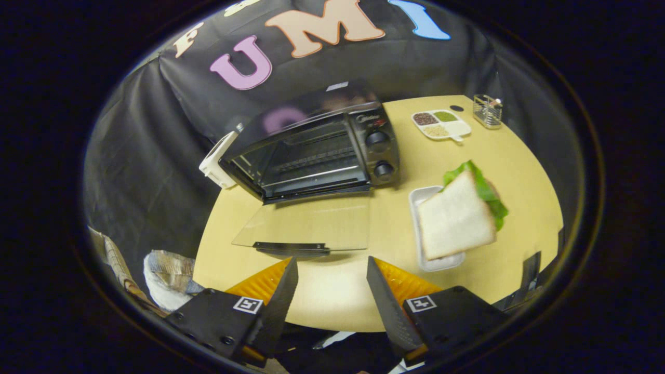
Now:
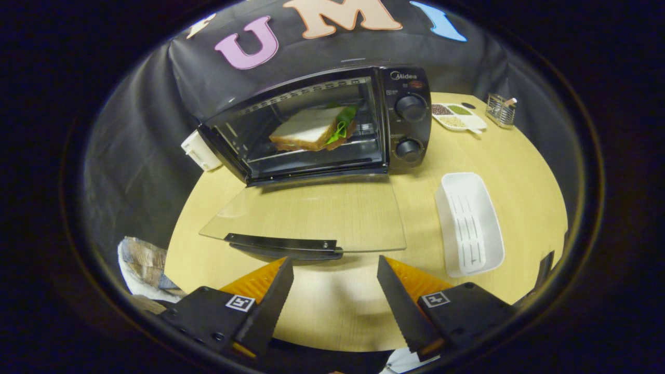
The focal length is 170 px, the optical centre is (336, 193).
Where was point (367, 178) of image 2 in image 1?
[355, 194]
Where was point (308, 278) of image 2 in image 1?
[310, 272]
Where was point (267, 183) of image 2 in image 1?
[279, 201]
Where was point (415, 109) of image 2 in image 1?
[379, 145]
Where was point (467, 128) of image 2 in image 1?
[449, 136]
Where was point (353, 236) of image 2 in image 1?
[345, 239]
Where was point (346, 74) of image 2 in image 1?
[324, 119]
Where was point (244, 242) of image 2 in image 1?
[268, 248]
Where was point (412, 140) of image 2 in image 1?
[385, 164]
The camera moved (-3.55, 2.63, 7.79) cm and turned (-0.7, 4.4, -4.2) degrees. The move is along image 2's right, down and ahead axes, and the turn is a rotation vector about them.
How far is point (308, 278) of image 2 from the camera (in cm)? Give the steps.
Same point in image 1: (310, 272)
Lens distortion: too large to triangulate
Estimated depth ≈ 19.4 cm
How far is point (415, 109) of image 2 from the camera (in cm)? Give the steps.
Same point in image 1: (379, 145)
Lens distortion: too large to triangulate
Estimated depth ≈ 15.1 cm
